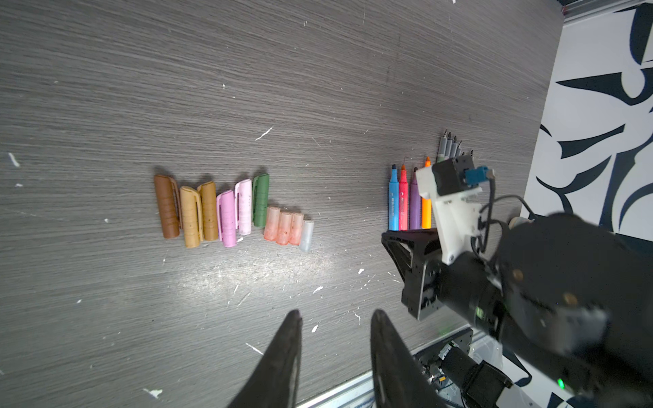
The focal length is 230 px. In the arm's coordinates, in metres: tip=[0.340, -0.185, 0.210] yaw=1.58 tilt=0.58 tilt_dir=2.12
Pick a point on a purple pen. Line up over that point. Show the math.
Purple pen: at (225, 199)
Spot straight below the gripper: (250, 216)
Error right in the image: about -0.024 m
Error up in the image: about 0.021 m
Image right, in the arm's axes = (cos(yaw), sin(yaw)) = (cos(1.58), sin(1.58)) = (-0.009, 1.000)
Image up, in the arm's axes = (-sin(yaw), cos(yaw)) = (-1.000, -0.009)
Move = error right * image right + error up * image up = -0.024 * (-0.009, 1.000) + 0.021 * (-1.000, -0.009) = (-0.021, -0.024) m
Goal = tip + move = (0.340, -0.185) + (-0.021, -0.024) = (0.319, -0.209) m
Distance to move = sqrt((-0.021)^2 + (-0.024)^2) = 0.032 m
Lined up already (within 0.02 m)? 0.032 >= 0.02, so no
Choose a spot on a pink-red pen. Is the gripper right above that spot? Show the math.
Pink-red pen: at (402, 177)
Spot straight below the gripper: (250, 216)
Error right in the image: about 0.233 m
Error up in the image: about 0.027 m
Image right, in the arm's axes = (cos(yaw), sin(yaw)) = (cos(1.58), sin(1.58)) = (-0.009, 1.000)
Image up, in the arm's axes = (-sin(yaw), cos(yaw)) = (-1.000, -0.009)
Move = error right * image right + error up * image up = 0.233 * (-0.009, 1.000) + 0.027 * (-1.000, -0.009) = (-0.029, 0.233) m
Goal = tip + move = (0.340, -0.185) + (-0.029, 0.233) = (0.311, 0.048) m
Distance to move = sqrt((-0.029)^2 + 0.233^2) = 0.235 m
Lined up (within 0.02 m)? 0.235 >= 0.02, so no
